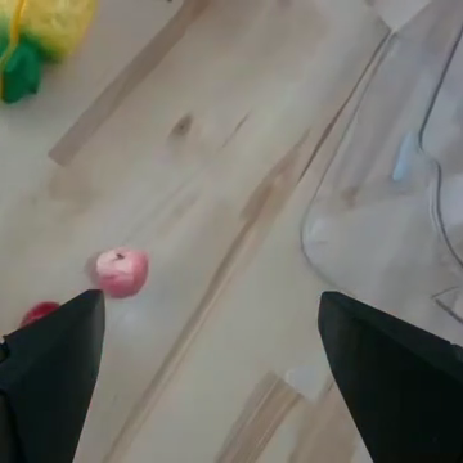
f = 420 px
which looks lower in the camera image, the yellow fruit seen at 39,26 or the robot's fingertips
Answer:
In the camera image, the robot's fingertips appear lower than the yellow fruit seen at 39,26.
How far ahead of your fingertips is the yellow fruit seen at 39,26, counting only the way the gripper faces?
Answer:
The gripper's remaining advance to be level with the yellow fruit seen at 39,26 is 117 mm.
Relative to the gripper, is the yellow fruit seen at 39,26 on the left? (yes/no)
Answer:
Yes
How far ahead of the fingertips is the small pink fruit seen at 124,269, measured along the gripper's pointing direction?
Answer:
The forward distance from the fingertips along the gripper's pointing direction to the small pink fruit seen at 124,269 is 94 mm.
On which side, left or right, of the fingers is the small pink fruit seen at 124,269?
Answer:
Relative to my fingers, the small pink fruit seen at 124,269 is on my left.
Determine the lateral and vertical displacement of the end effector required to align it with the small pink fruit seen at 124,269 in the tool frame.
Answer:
In the tool frame, pointing the fingers straight at the small pink fruit seen at 124,269 calls for a shift of 36 mm left and 32 mm down.
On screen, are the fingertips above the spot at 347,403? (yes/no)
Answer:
Yes.
